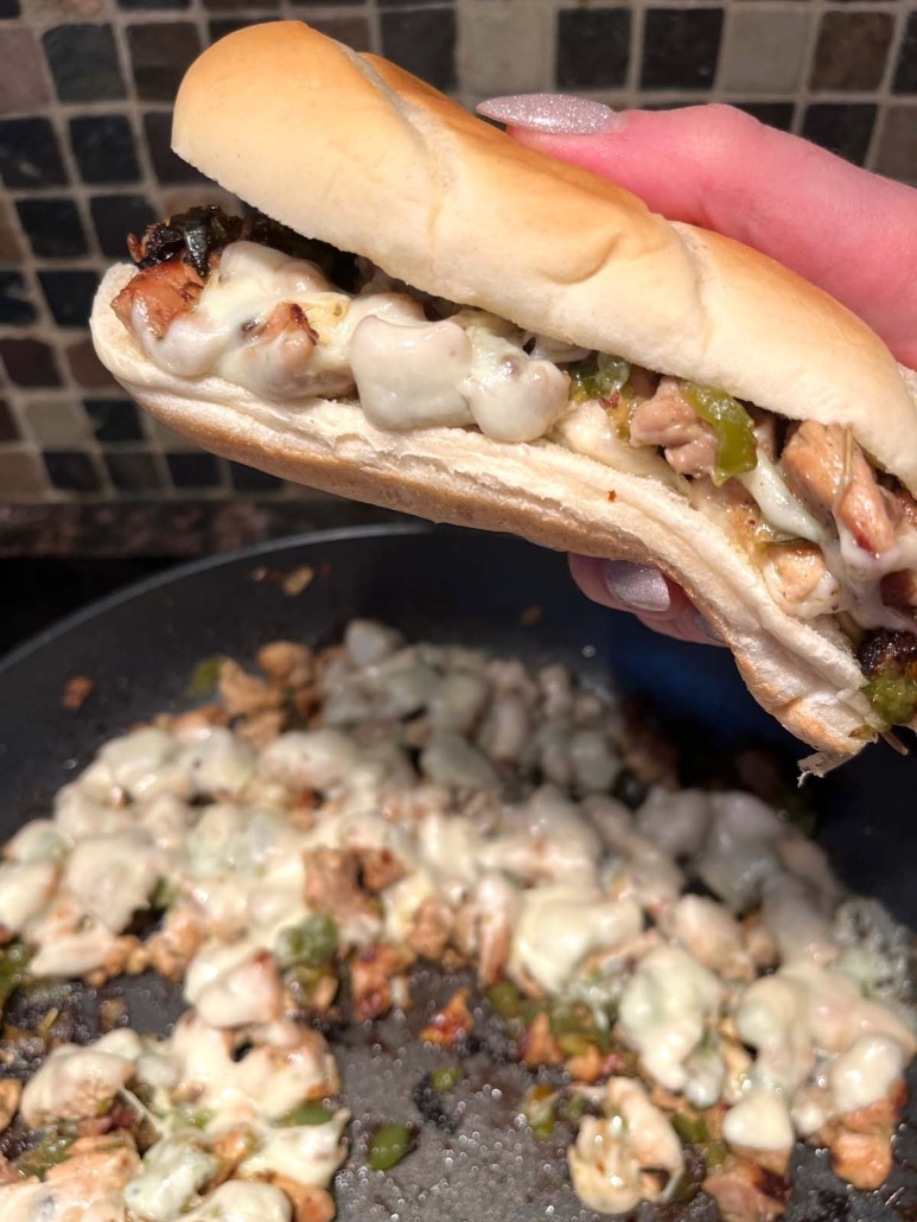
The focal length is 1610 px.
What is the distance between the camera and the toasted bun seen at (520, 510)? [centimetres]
28.5 cm.
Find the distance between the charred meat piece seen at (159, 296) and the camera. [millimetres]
287 mm.
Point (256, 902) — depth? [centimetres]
36.5 cm.
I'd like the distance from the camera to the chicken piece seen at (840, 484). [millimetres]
262 mm.
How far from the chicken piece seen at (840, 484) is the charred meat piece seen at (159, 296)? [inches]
4.9 in.
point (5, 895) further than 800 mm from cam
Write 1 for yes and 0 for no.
0
